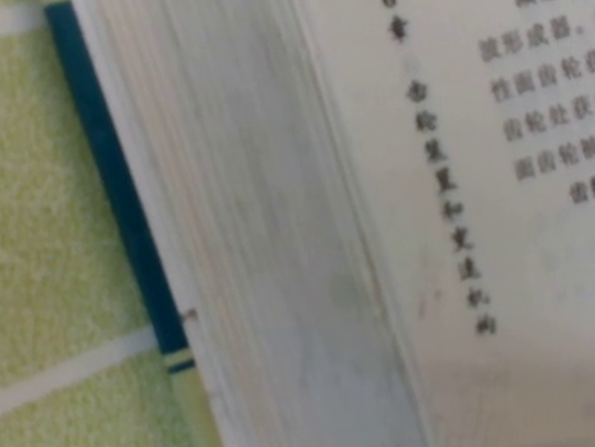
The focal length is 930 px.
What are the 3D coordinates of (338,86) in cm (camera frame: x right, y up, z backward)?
(0.5, 1.7, -12.0)

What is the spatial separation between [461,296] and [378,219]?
0.015m

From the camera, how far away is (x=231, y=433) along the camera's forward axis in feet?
0.397

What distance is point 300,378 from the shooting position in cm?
12.1

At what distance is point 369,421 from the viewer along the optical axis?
0.120 m

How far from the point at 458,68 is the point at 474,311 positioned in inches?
1.27

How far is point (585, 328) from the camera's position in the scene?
124 millimetres

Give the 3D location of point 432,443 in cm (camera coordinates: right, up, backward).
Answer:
(1.8, -2.9, -12.0)

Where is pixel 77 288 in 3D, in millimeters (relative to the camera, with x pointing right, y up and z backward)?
(-29, -9, -123)

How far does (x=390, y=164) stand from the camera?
0.396 ft

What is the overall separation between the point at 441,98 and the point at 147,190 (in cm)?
4.0

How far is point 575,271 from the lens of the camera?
124 millimetres

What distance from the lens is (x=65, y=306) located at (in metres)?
0.123

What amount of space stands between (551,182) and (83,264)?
2.48 inches

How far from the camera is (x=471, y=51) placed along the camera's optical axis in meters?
0.124

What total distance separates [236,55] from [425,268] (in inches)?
1.43

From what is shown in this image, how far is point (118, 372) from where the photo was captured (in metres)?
0.124
